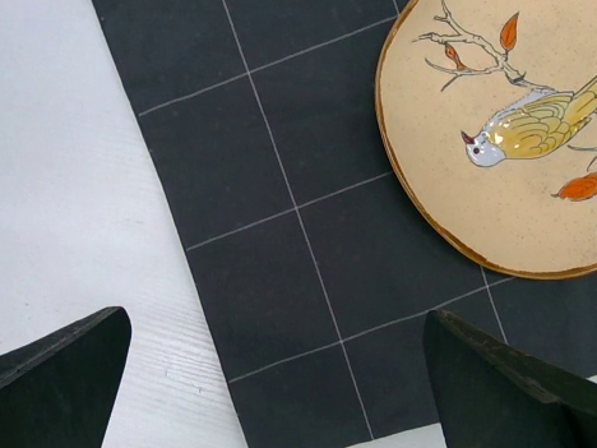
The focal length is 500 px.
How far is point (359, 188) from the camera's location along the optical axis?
0.308 metres

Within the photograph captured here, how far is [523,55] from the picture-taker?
30.2cm

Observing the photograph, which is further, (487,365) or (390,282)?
(390,282)

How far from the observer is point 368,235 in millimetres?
307

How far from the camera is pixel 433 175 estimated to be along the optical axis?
0.968ft

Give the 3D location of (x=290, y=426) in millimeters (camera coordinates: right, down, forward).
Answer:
(-5, 128, 306)

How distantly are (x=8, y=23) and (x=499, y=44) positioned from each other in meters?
0.301

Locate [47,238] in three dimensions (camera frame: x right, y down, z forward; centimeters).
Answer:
(-15.9, 0.9, 31.4)

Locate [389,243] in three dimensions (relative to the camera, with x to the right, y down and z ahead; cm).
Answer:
(5.6, 1.2, 30.7)

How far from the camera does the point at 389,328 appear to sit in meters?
0.305

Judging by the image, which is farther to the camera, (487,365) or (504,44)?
(504,44)

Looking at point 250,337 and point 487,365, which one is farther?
point 250,337

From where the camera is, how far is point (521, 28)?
30.2 cm

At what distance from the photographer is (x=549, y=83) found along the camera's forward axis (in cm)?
30.2

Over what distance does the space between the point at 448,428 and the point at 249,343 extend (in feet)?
0.651

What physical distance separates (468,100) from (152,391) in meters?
0.265

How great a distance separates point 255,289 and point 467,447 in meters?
0.209

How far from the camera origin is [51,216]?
0.314 meters

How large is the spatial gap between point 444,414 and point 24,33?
0.329m

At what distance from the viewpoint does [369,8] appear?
31.1 centimetres

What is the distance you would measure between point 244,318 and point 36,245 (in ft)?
0.462
